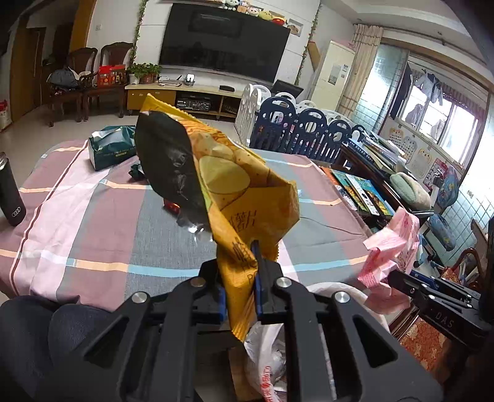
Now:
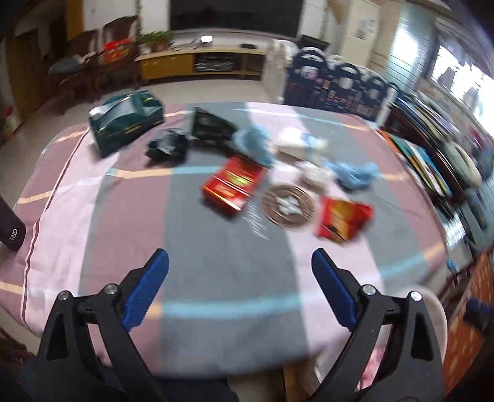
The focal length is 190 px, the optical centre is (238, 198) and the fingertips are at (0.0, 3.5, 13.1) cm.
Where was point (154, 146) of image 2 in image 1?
[135, 168]
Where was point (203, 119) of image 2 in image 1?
[171, 152]
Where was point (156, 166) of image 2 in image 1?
[136, 182]
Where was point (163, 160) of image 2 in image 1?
[140, 179]
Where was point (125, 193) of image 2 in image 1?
[112, 197]
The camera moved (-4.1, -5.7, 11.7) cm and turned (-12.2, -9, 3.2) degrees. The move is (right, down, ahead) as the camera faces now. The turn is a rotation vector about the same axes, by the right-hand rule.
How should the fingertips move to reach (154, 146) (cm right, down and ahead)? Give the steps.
Same point in image 1: (135, 168)
Lens distortion: too large to triangulate
Depth by eye ≈ 28.0 cm
Right of the camera ≈ -13.7 cm
Down from the camera ≈ -8.5 cm
Offset = (right, down, depth) - fingertips = (-13.7, -8.5, 28.0) - (0.0, 3.5, 13.1) = (-13.7, -12.0, 14.9) cm
Between the fingers? no
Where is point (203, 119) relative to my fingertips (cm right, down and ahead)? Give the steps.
Same point in image 1: (171, 152)
Lens distortion: small
Without the rotation = (171, 152) rotated by (12.2, 9, -3.2) degrees = (196, 113)
Shift in x = 196 - 203 = -7 px, too small to triangulate
Depth by eye ≈ 30.0 cm
Right of the camera ≈ -6.1 cm
Down from the camera ≈ -13.4 cm
Offset = (right, down, depth) - fingertips = (-6.1, -13.4, 30.0) - (0.0, 3.5, 13.1) = (-6.1, -16.9, 16.9) cm
Between the fingers? no
